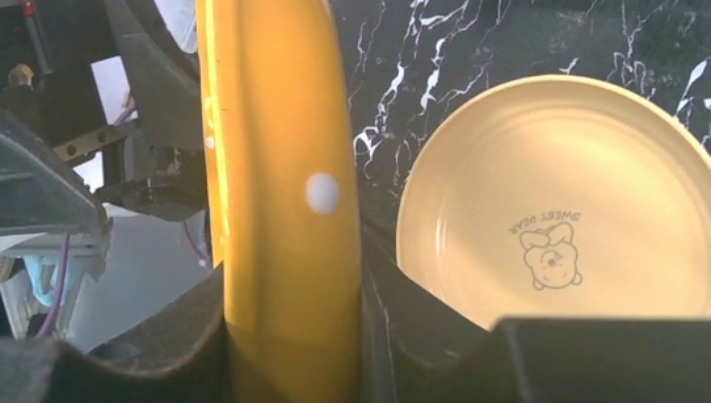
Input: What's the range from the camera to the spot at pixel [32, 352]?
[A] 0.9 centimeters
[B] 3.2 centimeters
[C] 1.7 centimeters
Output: [B] 3.2 centimeters
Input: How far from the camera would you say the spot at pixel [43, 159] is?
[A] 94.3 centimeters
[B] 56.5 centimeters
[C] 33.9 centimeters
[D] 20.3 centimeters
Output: [D] 20.3 centimeters
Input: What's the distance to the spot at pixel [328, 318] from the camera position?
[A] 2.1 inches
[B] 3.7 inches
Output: [B] 3.7 inches
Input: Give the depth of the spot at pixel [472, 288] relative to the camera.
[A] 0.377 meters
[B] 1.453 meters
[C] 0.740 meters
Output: [A] 0.377 meters
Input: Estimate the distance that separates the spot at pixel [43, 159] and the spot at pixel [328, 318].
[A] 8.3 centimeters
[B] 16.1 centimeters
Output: [B] 16.1 centimeters
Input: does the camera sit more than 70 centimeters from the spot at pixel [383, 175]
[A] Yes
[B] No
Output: [B] No
